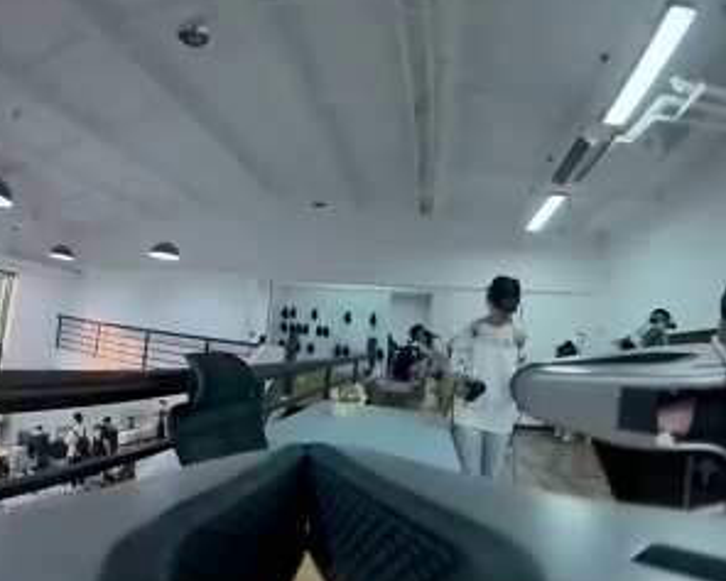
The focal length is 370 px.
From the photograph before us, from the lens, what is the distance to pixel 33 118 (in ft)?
9.967

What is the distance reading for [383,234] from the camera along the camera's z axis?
5.739 m

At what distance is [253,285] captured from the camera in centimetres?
566.4

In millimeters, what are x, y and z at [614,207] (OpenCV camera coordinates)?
(3398, -1050, 4540)

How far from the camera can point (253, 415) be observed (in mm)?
1221

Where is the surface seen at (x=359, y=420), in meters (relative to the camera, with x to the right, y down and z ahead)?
(-0.009, 0.693, 1.932)

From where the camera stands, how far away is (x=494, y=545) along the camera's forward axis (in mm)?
64

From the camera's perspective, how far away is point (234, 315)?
561.7cm

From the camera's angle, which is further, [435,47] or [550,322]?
[550,322]

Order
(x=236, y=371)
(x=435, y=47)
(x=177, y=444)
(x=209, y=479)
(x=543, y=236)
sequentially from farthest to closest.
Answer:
(x=543, y=236) → (x=435, y=47) → (x=236, y=371) → (x=177, y=444) → (x=209, y=479)

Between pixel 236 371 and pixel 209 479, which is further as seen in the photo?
pixel 236 371

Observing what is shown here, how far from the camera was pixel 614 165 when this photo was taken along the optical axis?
11.924 feet

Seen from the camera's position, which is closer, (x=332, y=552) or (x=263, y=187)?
(x=332, y=552)

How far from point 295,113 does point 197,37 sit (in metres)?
1.910

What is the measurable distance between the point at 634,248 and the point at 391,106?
3.879m

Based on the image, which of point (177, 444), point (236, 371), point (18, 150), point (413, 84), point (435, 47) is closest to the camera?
point (177, 444)

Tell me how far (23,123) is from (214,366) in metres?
4.776

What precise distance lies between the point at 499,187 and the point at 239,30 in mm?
3716

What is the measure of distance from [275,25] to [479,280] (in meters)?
4.298

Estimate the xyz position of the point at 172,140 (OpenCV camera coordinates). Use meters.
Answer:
(-2.378, -1.911, 4.041)

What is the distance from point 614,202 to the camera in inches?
173.74

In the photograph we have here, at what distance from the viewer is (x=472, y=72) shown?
2.840 metres

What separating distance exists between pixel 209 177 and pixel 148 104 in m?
1.761
